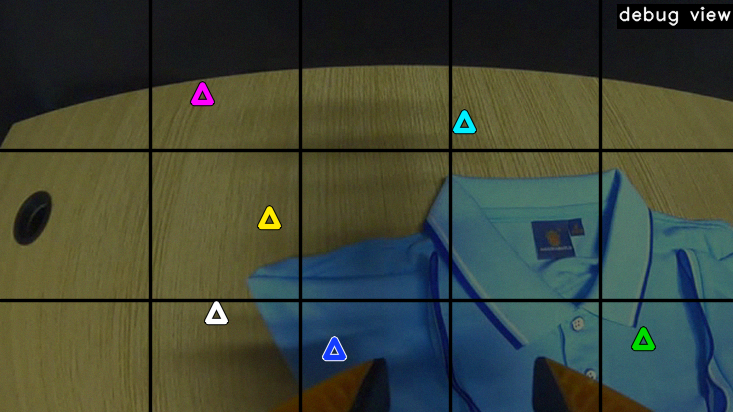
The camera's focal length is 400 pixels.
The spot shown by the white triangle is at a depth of 22 cm.
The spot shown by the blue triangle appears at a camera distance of 21 cm.
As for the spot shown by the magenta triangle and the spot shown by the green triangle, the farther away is the spot shown by the magenta triangle.
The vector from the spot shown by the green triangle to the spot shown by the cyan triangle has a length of 23 cm.
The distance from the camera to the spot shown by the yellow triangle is 26 cm.
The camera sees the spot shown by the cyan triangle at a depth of 30 cm.
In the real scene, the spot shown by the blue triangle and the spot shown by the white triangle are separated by 8 cm, point to point.
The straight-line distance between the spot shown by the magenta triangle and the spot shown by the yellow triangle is 17 cm.
